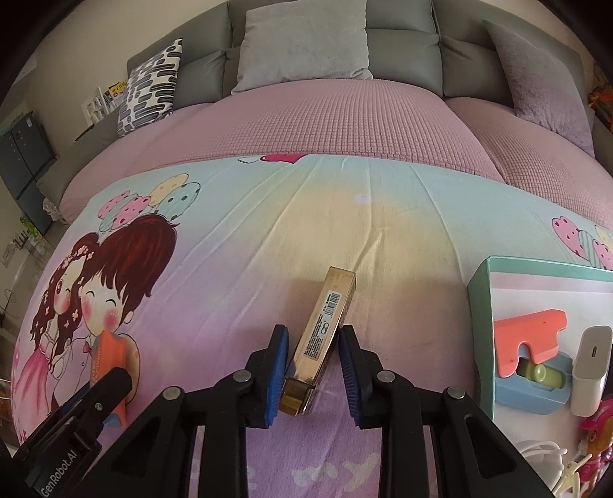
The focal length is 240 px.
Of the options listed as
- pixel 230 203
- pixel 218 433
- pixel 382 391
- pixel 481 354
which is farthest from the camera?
pixel 230 203

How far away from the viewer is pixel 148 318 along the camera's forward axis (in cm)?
14.5

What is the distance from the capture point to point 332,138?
26.7cm

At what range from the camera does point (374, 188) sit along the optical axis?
18.6cm

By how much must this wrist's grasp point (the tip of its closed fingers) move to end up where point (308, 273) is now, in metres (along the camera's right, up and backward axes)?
(-0.003, 0.035, -0.020)

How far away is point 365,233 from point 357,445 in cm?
13.2

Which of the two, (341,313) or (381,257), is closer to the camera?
(341,313)

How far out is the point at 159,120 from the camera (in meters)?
0.630

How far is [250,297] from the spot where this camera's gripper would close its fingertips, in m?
0.046

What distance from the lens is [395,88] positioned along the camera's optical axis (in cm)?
42.3

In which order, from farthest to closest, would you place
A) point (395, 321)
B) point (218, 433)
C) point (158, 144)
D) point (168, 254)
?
point (158, 144) > point (168, 254) > point (395, 321) > point (218, 433)

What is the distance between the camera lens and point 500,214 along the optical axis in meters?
0.155

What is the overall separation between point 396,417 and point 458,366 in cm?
7.4

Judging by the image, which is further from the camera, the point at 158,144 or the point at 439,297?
the point at 158,144

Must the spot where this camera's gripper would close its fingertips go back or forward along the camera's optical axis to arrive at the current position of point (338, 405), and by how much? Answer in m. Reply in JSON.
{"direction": "back", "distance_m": 0.024}

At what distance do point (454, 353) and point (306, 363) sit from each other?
0.269 feet

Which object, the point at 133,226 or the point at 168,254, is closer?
the point at 168,254

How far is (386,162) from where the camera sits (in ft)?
0.708

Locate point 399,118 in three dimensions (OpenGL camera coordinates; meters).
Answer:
(0.137, 0.236, -0.291)

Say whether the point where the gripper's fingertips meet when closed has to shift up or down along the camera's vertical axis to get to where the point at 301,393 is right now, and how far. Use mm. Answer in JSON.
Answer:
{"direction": "down", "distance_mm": 19}

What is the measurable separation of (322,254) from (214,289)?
3.02 inches

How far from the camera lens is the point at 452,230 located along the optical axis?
15.1 cm

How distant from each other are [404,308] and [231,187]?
0.191 meters

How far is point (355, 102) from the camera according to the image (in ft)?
1.107

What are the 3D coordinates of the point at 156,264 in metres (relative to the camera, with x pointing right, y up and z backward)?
(-0.133, 0.005, -0.171)

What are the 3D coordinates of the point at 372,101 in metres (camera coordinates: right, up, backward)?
(0.114, 0.309, -0.338)

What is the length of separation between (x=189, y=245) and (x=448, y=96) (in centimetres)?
84.1
